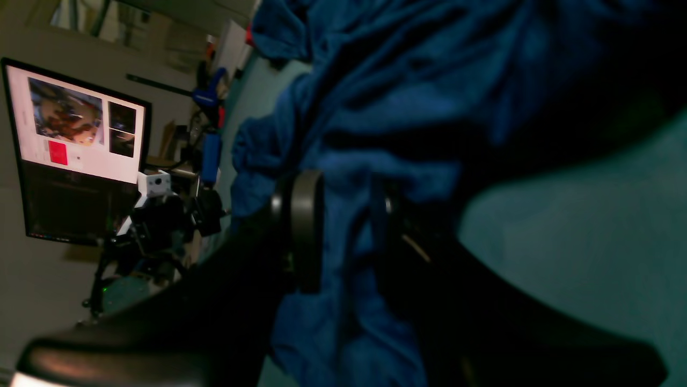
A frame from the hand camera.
From the camera, how far is pixel <673, 326>, in cm? No need to be exact. Return JSON.
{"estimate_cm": 7}
Which object has the greater depth, pixel <403, 24> or pixel <624, 161>? Return JSON.
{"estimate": "pixel <403, 24>"}
Pixel <518, 191> — depth, in cm? No need to be exact. Return JSON.
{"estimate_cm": 10}
